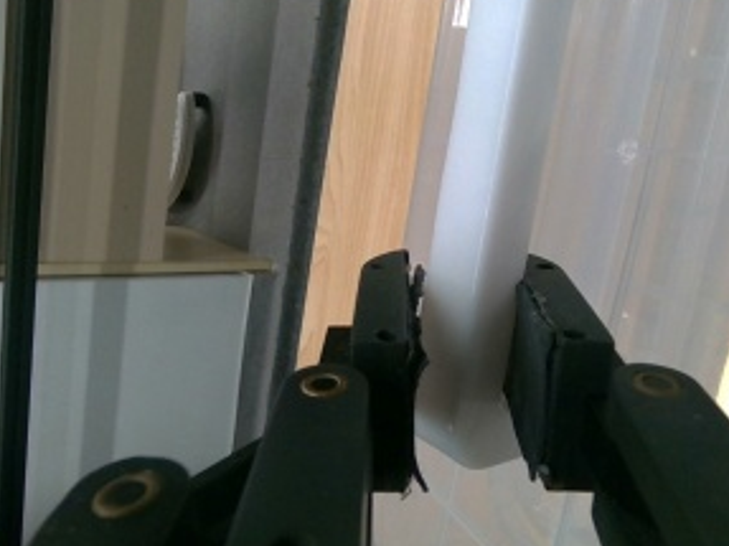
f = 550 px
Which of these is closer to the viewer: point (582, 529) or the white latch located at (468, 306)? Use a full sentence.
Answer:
Between the white latch located at (468, 306) and point (582, 529), the nearer to the camera turns out to be the white latch located at (468, 306).
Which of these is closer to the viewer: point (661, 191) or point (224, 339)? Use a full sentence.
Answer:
Between point (224, 339) and point (661, 191), the nearer to the camera turns out to be point (661, 191).
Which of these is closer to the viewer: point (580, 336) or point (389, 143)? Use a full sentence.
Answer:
Between point (389, 143) and point (580, 336), the nearer to the camera turns out to be point (580, 336).
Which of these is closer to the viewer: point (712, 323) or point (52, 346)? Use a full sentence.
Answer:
Between point (52, 346) and point (712, 323), the nearer to the camera turns out to be point (712, 323).
